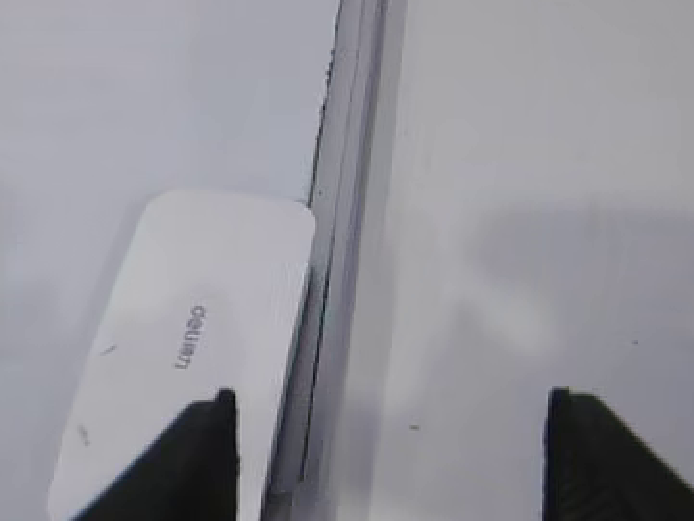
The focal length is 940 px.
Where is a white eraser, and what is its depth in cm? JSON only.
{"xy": [206, 298], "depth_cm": 30.2}
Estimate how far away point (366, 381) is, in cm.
33.5
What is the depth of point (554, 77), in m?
0.421
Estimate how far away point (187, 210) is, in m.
0.329
